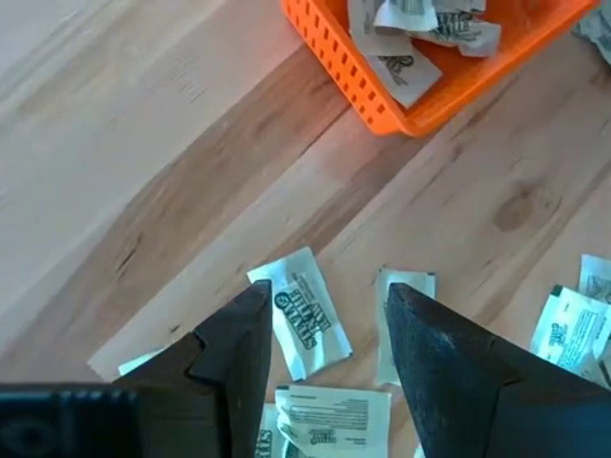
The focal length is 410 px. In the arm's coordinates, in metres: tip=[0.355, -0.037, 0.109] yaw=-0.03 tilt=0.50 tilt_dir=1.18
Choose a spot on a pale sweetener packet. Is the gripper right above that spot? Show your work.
Pale sweetener packet: pixel (334, 419)
Spot straight below the gripper: (278, 294)
Gap right in the picture ≈ 0.028 m
Gap up in the picture ≈ -0.064 m
Picture right, in the arm's axes = (cos(yaw), sin(yaw)) = (cos(-0.03), sin(-0.03)) = (1.000, -0.030)
Picture up, in the arm's axes = (-sin(yaw), cos(yaw)) = (0.030, 1.000)
Move = gap right · picture right + gap up · picture up = 0.028 · (1.000, -0.030) + (-0.064) · (0.030, 1.000) = (0.026, -0.065) m
Target = tip + move = (0.355, -0.037) + (0.026, -0.065) = (0.381, -0.102) m
Distance to move = √(0.026² + (-0.065)²) = 0.070 m
Lined up (within 0.02 m)? 0.070 ≥ 0.02, so no
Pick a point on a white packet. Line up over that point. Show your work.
White packet: pixel (308, 328)
Spot straight below the gripper: (278, 294)
Gap right in the picture ≈ 0.016 m
Gap up in the picture ≈ -0.018 m
Picture right, in the arm's axes = (cos(yaw), sin(yaw)) = (cos(-0.03), sin(-0.03)) = (1.000, -0.030)
Picture up, in the arm's axes = (-sin(yaw), cos(yaw)) = (0.030, 1.000)
Move = gap right · picture right + gap up · picture up = 0.016 · (1.000, -0.030) + (-0.018) · (0.030, 1.000) = (0.015, -0.018) m
Target = tip + move = (0.355, -0.037) + (0.015, -0.018) = (0.370, -0.055) m
Distance to move = √(0.015² + (-0.018)²) = 0.023 m
Lined up already (within 0.02 m)? 0.023 ≥ 0.02, so no
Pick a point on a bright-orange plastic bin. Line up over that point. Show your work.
Bright-orange plastic bin: pixel (316, 18)
Spot straight below the gripper: (278, 294)
Gap right in the picture ≈ 0.010 m
Gap up in the picture ≈ 0.124 m
Picture right, in the arm's axes = (cos(yaw), sin(yaw)) = (cos(-0.03), sin(-0.03)) = (1.000, -0.030)
Picture up, in the arm's axes = (-sin(yaw), cos(yaw)) = (0.030, 1.000)
Move = gap right · picture right + gap up · picture up = 0.010 · (1.000, -0.030) + 0.124 · (0.030, 1.000) = (0.014, 0.124) m
Target = tip + move = (0.355, -0.037) + (0.014, 0.124) = (0.369, 0.087) m
Distance to move = √(0.014² + 0.124²) = 0.125 m
Lined up already (within 0.02 m)? 0.125 ≥ 0.02, so no
